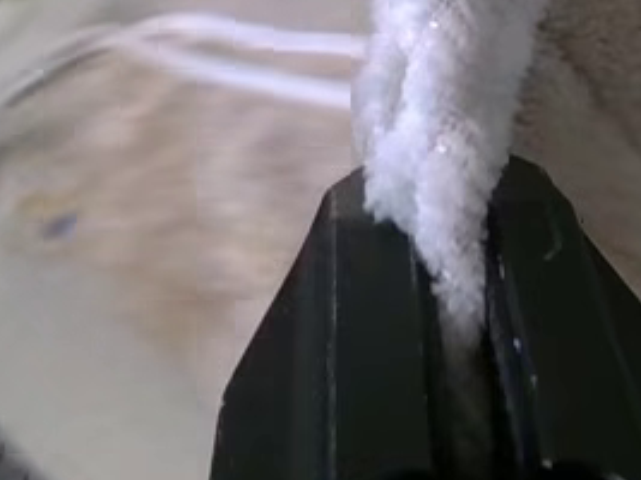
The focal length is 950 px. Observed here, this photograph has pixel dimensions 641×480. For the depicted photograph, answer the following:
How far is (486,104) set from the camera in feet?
0.246

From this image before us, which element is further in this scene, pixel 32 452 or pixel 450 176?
pixel 32 452

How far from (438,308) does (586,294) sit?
0.036ft

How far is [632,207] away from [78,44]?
1.229 ft

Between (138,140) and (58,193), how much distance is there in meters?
0.046

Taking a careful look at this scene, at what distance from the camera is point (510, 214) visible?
0.073 meters

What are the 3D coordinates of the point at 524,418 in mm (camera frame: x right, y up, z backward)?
(13, -12, -64)

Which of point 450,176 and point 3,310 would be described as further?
point 3,310

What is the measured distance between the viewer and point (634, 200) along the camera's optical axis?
0.369 feet

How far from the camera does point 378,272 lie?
70 mm

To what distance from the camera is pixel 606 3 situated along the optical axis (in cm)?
10.3

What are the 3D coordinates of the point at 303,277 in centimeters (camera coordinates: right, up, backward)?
(-0.1, -0.3, -7.2)

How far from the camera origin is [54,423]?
321 mm

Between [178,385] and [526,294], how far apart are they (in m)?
0.233

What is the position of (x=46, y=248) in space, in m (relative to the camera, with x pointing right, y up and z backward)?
(-0.105, -0.003, -0.372)

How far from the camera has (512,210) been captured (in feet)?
0.239

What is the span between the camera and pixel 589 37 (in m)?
0.103

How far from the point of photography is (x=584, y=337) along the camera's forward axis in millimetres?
66

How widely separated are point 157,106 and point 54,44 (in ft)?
0.425

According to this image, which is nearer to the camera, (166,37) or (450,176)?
(450,176)
